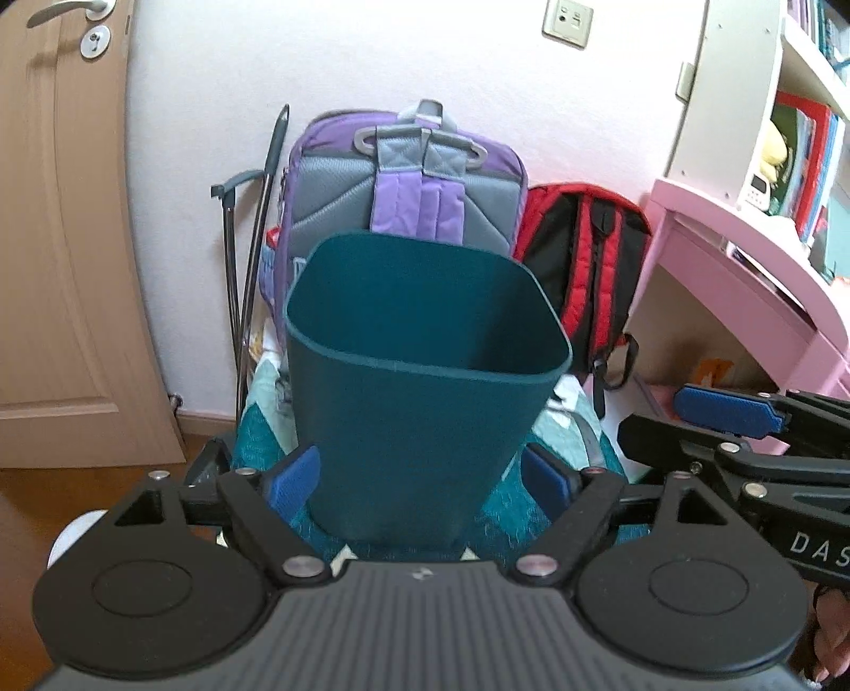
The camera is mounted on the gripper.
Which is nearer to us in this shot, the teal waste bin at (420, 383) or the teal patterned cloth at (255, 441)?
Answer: The teal waste bin is nearer the lens.
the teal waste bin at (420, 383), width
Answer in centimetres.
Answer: My estimate is 17.5 centimetres.
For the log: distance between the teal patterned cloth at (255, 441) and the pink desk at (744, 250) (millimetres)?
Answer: 745 millimetres
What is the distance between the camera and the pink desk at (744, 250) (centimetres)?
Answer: 41.9 centimetres from the camera.
